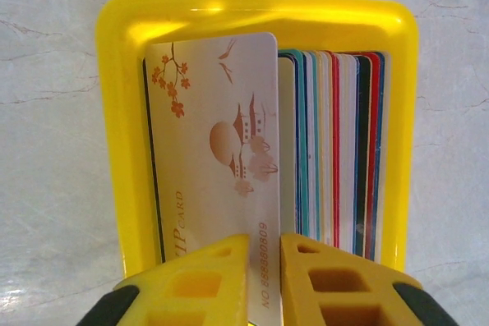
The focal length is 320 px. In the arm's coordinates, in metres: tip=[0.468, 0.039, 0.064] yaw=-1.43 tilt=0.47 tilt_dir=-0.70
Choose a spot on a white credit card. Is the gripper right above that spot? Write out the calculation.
White credit card: pixel (214, 153)
Going straight down, the gripper lands at: (264, 251)
Offset right in the image ≈ -0.011 m
Offset up in the image ≈ 0.028 m
Image right, in the arm's axes = (cos(yaw), sin(yaw)) = (cos(-1.43), sin(-1.43)) = (0.140, -0.990)
Image up, in the arm's axes = (-sin(yaw), cos(yaw)) = (0.990, 0.140)
Move = offset right × image right + offset up × image up = -0.011 × (0.140, -0.990) + 0.028 × (0.990, 0.140) = (0.026, 0.015) m
Target = tip + move = (0.468, 0.039) + (0.026, 0.015) = (0.494, 0.054) m
Distance to move = √(0.026² + 0.015²) = 0.030 m
Lined up (within 0.02 m)? 0.030 ≥ 0.02, so no
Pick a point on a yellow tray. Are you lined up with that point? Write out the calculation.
Yellow tray: pixel (246, 5)
Going straight down, the gripper lands at: (264, 251)
Offset right in the image ≈ 0.008 m, after correcting for the viewing angle (in raw pixels, the point is left of the landing spot)
Offset up in the image ≈ 0.077 m
Image right, in the arm's axes = (cos(yaw), sin(yaw)) = (cos(-1.43), sin(-1.43)) = (0.140, -0.990)
Image up, in the arm's axes = (-sin(yaw), cos(yaw)) = (0.990, 0.140)
Move = offset right × image right + offset up × image up = 0.008 × (0.140, -0.990) + 0.077 × (0.990, 0.140) = (0.077, 0.003) m
Target = tip + move = (0.468, 0.039) + (0.077, 0.003) = (0.545, 0.042) m
Distance to move = √(0.077² + 0.003²) = 0.077 m
Lined up (within 0.02 m)? 0.077 ≥ 0.02, so no
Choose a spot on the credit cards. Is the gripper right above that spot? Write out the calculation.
Credit cards: pixel (337, 153)
Going straight down, the gripper lands at: (264, 251)
Offset right in the image ≈ 0.033 m
Offset up in the image ≈ 0.023 m
Image right, in the arm's axes = (cos(yaw), sin(yaw)) = (cos(-1.43), sin(-1.43)) = (0.140, -0.990)
Image up, in the arm's axes = (-sin(yaw), cos(yaw)) = (0.990, 0.140)
Move = offset right × image right + offset up × image up = 0.033 × (0.140, -0.990) + 0.023 × (0.990, 0.140) = (0.027, -0.029) m
Target = tip + move = (0.468, 0.039) + (0.027, -0.029) = (0.495, 0.010) m
Distance to move = √(0.027² + (-0.029)²) = 0.040 m
Lined up (within 0.02 m)? 0.040 ≥ 0.02, so no
